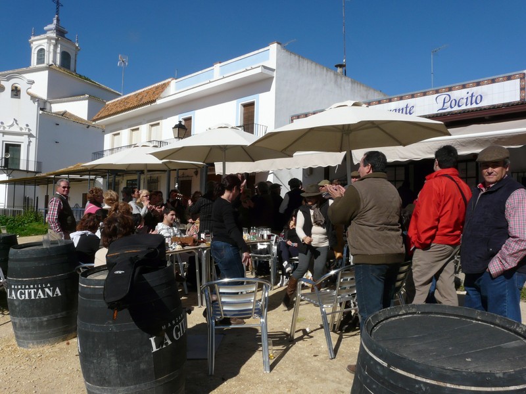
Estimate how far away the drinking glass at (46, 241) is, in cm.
400.0
